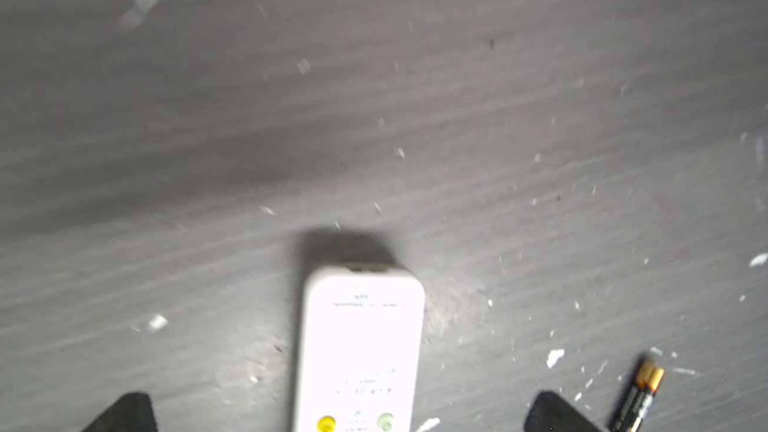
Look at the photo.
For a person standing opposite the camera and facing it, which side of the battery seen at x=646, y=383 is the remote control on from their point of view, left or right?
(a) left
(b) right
b
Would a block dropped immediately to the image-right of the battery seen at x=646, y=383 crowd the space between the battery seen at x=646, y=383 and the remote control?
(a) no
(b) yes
a
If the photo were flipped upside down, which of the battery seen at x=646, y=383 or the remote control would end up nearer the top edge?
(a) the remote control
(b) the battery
b
